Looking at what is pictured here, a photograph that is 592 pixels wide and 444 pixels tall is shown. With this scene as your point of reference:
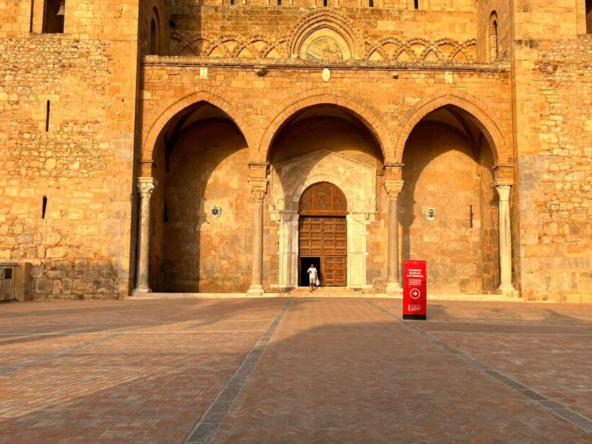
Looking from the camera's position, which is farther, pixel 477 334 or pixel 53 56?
pixel 53 56

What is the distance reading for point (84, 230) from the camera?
1569cm

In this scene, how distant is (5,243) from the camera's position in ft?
51.2

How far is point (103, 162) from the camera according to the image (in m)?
15.9

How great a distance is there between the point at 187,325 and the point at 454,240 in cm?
1290

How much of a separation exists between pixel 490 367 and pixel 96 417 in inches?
149

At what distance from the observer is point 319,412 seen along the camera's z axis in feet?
11.9

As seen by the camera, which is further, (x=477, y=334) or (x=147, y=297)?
(x=147, y=297)

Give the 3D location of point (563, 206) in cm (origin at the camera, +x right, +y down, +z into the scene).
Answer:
(835, -48, 1537)

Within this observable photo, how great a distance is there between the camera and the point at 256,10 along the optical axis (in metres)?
21.3

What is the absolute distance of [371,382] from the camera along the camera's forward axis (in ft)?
14.6

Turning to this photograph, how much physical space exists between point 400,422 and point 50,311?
10325 mm

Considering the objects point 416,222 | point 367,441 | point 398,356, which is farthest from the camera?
point 416,222

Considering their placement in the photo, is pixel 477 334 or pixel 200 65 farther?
pixel 200 65

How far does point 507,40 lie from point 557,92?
2.53m

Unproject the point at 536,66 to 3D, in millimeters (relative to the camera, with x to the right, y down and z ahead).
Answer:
(7725, -4993, 16006)

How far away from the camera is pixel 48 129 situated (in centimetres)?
1604

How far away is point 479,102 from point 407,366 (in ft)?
44.2

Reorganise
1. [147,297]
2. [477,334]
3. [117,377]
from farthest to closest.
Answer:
[147,297] > [477,334] > [117,377]

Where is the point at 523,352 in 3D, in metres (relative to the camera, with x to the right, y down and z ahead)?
(2.80, 1.60, 6.02)

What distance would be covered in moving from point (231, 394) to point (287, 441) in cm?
111

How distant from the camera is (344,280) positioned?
19.0m

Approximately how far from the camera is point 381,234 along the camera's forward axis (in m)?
18.9
